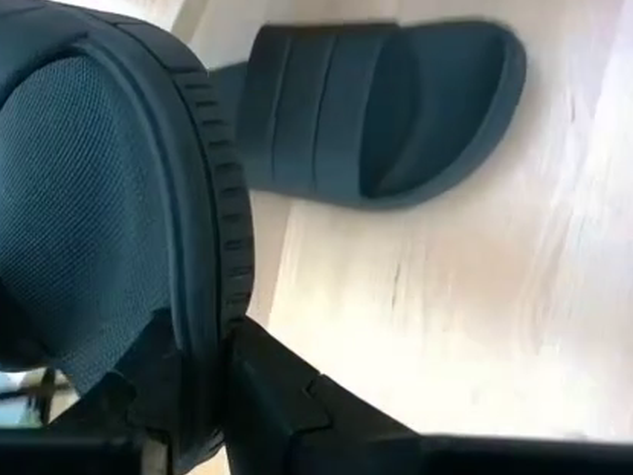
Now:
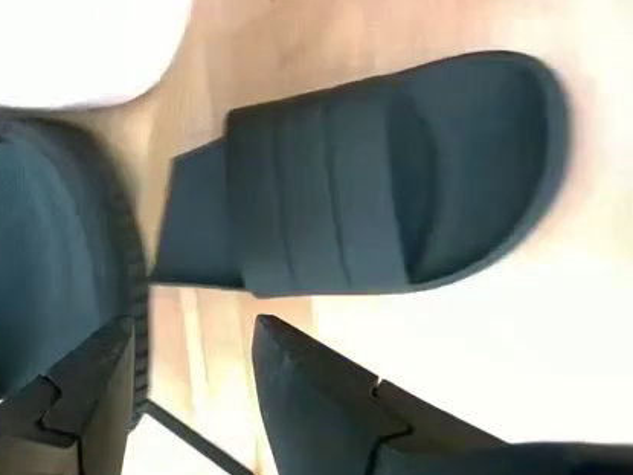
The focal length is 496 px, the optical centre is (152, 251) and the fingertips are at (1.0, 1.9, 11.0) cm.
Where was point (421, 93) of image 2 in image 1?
[419, 48]
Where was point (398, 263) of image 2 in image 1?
[355, 181]
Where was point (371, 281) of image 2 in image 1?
[332, 187]
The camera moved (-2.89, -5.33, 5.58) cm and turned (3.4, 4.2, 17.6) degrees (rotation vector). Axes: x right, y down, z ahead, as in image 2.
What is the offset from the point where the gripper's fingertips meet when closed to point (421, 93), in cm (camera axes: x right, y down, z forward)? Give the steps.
Match in image 1: (419, 48)
Lens distortion: small
Corrected for the turn = (419, 48) rotated by (-3.4, -4.2, -17.6) degrees = (304, 25)
Disparity in x = 304 − 421 = -117 px
Pixels from centre = 304 − 152 = 152 px
Depth = (focal length × move right − pixels from centre × move ahead) / disparity = (496 × (-2.89) − 152 × 5.58) / (-117) = (-1433.44 − 848.16) / (-117) = -2281.6 / (-117) = 19.5 cm
Right of the camera ≈ 10.7 cm
Down from the camera ≈ -6.3 cm
From the fingertips = (right, down, depth) − fingertips = (10.7, -6.3, 19.5) − (1.0, 1.9, 11.0) = (9.7, -8.2, 8.5) cm
Between the fingers? no
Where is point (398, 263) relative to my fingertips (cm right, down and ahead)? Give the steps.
Match in image 1: (355, 181)
Lens distortion: small
Corrected for the turn = (355, 181) rotated by (-3.4, -4.2, -17.6) degrees = (288, 161)
Disparity in x = 288 − 398 = -110 px
Pixels from centre = 288 − 152 = 136 px
Depth = (focal length × move right − pixels from centre × move ahead) / disparity = (496 × (-2.89) − 136 × 5.58) / (-110) = (-1433.44 − 758.88) / (-110) = -2192.32 / (-110) = 19.9 cm
Right of the camera = (x − centre x) × depth / focal length = (398 − 152) × 19.9 / 496 = 9.9 cm
Down from the camera = (y − centre y) × depth / focal length = (263 − 251) × 19.9 / 496 = 0.5 cm
From the fingertips = (right, down, depth) − fingertips = (9.9, 0.5, 19.9) − (1.0, 1.9, 11.0) = (8.9, -1.4, 8.9) cm
Between the fingers? no
